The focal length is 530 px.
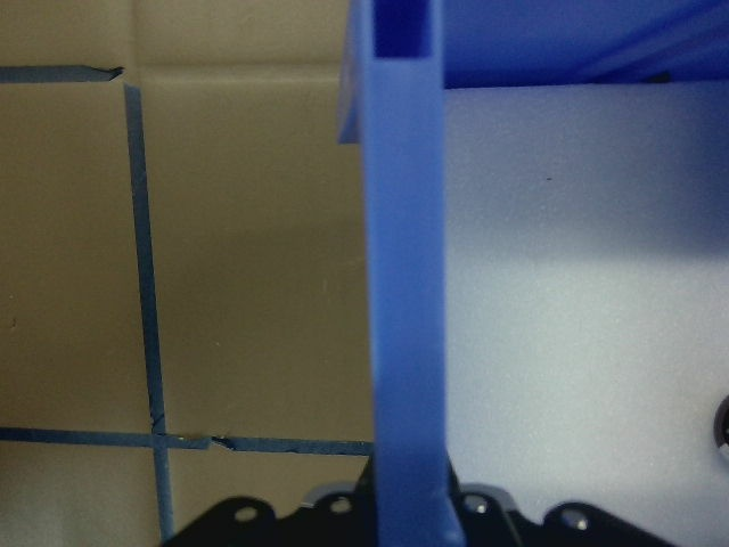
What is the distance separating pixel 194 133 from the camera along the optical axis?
0.33 metres

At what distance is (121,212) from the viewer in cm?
33.7

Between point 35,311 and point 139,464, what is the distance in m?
0.12

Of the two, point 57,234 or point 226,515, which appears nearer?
point 226,515

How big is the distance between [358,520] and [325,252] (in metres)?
0.23

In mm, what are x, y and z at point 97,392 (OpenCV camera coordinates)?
(-185, 82, 359)

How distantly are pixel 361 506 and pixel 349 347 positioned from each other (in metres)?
0.23

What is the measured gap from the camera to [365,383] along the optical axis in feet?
1.13

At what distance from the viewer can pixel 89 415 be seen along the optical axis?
1.188 feet

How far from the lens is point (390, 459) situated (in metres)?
0.10

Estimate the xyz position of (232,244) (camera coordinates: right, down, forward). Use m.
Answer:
(-0.087, -0.018, 0.335)

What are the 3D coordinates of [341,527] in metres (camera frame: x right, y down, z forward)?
(-0.006, 0.052, 0.108)

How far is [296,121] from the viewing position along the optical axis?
32.0cm

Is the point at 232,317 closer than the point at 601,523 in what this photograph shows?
No

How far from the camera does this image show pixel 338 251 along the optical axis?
13.03 inches

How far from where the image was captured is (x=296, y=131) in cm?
32.1

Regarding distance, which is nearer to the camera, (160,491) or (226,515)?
(226,515)

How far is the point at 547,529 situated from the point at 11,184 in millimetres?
370

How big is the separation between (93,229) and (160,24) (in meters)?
0.13

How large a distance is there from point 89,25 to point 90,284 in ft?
0.53

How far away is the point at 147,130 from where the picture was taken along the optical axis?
1.074 feet
